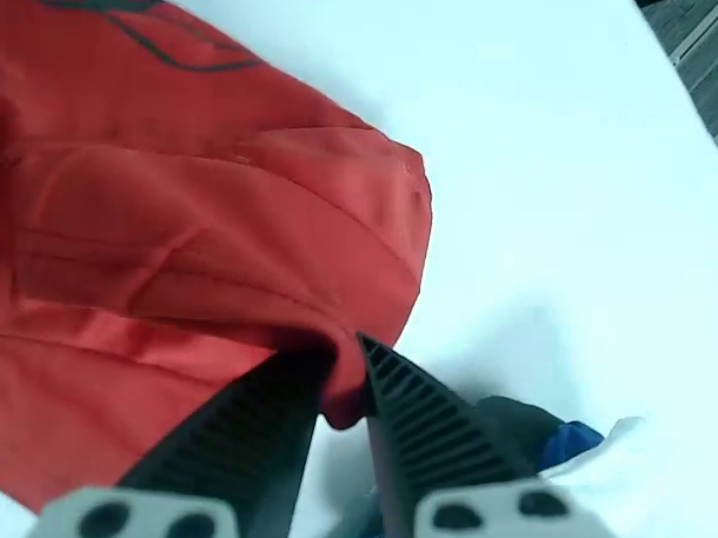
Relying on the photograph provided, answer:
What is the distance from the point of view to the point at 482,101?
288mm

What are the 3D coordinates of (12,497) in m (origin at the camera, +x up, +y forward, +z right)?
(-0.099, 0.234, -0.150)

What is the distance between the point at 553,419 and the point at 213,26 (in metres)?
0.25

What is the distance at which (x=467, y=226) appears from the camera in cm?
29.1

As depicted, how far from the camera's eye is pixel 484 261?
0.30 meters

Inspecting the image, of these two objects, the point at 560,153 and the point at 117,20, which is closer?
the point at 117,20

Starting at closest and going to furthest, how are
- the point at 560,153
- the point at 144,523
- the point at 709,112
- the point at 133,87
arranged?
the point at 144,523, the point at 133,87, the point at 560,153, the point at 709,112

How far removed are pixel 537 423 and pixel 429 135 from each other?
0.16 metres

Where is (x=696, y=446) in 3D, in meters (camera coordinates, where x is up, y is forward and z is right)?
(-0.121, 0.355, 0.230)

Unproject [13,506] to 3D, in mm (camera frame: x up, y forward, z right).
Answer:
(-105, 238, -153)

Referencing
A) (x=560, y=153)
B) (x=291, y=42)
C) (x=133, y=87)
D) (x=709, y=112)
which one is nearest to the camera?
(x=133, y=87)

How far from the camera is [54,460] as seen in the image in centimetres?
23.1

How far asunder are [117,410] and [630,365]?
29.3cm

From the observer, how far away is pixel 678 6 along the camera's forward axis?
1.10m

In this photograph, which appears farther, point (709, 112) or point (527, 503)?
point (709, 112)

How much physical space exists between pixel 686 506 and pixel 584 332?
0.514 ft

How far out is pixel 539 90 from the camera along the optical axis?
0.979 ft

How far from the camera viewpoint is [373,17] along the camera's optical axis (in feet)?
0.88

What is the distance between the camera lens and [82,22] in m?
0.21

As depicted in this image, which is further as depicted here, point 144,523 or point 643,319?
point 643,319

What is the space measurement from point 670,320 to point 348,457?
22.5 cm

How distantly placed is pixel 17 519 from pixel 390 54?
0.916 feet

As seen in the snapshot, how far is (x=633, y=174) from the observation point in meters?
0.32
